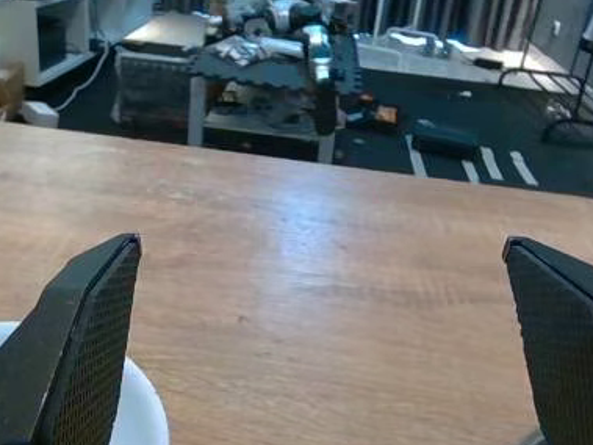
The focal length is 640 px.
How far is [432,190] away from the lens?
626 millimetres

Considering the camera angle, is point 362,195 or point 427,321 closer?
point 427,321

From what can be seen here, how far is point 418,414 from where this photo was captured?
35.3 centimetres

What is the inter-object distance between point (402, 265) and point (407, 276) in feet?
0.05

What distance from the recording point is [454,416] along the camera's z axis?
0.36 m

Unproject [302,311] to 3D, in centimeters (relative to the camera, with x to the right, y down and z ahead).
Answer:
(0.3, 5.8, 42.8)

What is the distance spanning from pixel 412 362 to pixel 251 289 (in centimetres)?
11.9

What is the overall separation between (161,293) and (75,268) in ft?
1.12

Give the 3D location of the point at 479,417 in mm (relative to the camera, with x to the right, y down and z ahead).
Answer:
(98, 104, 357)

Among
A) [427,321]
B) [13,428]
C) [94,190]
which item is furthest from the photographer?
[94,190]

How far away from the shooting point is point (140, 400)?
272mm

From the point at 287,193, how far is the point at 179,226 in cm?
12.0

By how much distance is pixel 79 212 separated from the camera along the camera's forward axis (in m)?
0.51

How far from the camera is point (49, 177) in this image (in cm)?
55.5

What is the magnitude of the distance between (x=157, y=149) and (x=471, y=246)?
0.32 m

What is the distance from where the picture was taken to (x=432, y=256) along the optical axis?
1.686 ft

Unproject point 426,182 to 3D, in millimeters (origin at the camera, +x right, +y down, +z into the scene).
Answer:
(128, -41, 640)

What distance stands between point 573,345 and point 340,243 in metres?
0.43

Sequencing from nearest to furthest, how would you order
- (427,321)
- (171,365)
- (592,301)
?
1. (592,301)
2. (171,365)
3. (427,321)

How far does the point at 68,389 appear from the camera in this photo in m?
0.07

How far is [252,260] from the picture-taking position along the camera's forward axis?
47.6cm

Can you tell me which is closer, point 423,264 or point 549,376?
point 549,376

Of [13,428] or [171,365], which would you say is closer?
[13,428]
